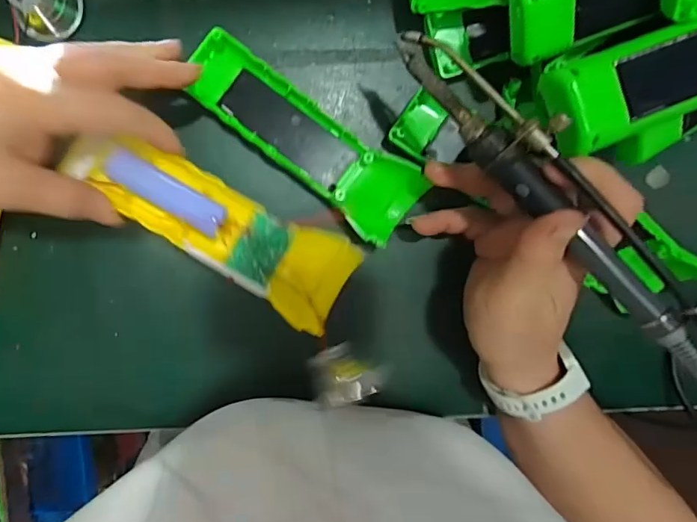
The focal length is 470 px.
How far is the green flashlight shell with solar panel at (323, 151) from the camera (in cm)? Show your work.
Endpoints: (193, 51), (405, 217)
Real span ≈ 16.9 cm
Span in the image = √((405 − 193)² + (217 − 51)²) = 269 px
Depth = focal length × real span / span in the image = 470 × 16.9 / 269 = 29.5 cm
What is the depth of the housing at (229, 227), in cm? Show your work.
Endpoints: (69, 147), (341, 294)
Real span ≈ 16.6 cm
Span in the image = √((341 − 69)² + (294 − 147)²) = 309 px
Depth = focal length × real span / span in the image = 470 × 16.6 / 309 = 25.2 cm
